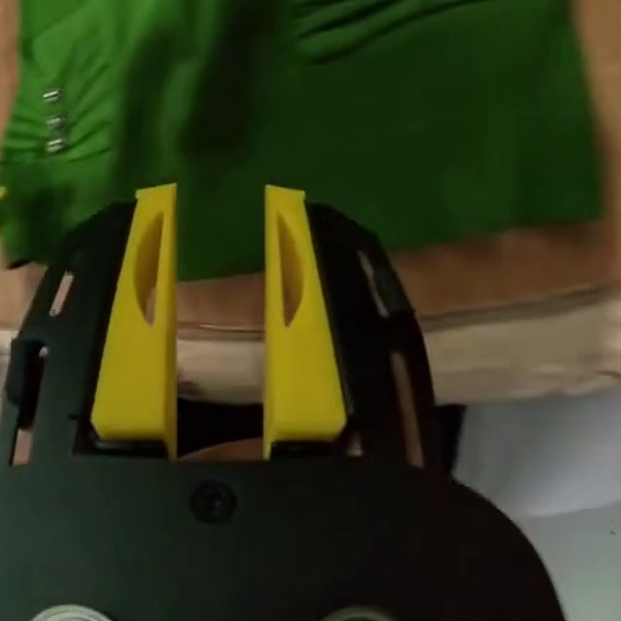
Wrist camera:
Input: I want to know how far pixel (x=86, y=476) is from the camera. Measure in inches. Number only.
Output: 1.9
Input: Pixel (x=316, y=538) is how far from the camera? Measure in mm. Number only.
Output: 52
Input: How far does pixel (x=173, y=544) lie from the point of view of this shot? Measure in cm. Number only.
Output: 4.7
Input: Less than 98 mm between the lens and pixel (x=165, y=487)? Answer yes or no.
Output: yes
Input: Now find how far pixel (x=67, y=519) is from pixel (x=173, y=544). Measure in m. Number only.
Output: 0.015
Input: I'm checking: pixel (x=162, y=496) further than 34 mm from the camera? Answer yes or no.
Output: yes
